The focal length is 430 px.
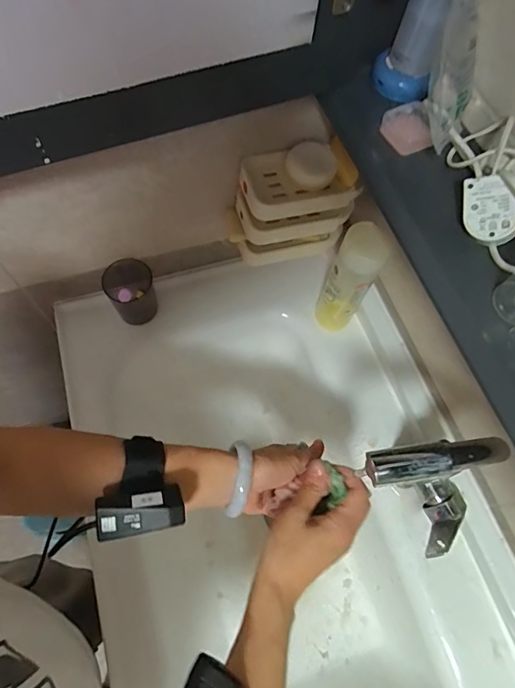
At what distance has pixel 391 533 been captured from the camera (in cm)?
61.0

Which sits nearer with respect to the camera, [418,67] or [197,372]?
[418,67]

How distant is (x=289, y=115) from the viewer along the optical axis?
489mm

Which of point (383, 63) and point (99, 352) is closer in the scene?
point (383, 63)

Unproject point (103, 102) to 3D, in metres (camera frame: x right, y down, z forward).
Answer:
(-0.126, -0.198, 0.334)

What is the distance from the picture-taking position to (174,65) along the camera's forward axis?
0.331 metres

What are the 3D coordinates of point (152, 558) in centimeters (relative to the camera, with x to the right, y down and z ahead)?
(-16.6, 33.6, 68.7)

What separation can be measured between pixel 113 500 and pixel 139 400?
0.399 meters

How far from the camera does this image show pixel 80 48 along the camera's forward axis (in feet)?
0.853

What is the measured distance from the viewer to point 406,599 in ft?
1.932

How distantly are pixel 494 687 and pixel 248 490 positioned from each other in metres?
0.444

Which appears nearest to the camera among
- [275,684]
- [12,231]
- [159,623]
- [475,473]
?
[275,684]

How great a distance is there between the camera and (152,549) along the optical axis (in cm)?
69.1

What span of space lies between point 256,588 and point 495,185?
39.0 centimetres

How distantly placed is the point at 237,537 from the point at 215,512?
0.049 metres

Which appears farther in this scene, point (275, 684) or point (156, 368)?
point (156, 368)

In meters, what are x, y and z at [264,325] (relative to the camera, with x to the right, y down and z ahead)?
(0.011, -0.031, 0.704)

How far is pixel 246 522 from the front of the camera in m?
0.677

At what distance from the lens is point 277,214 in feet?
1.749

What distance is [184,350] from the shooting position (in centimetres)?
71.6

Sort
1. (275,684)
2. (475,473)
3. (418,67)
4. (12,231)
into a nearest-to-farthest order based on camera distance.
(275,684) < (418,67) < (12,231) < (475,473)

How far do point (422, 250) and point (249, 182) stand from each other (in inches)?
9.09

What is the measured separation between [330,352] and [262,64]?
447 mm
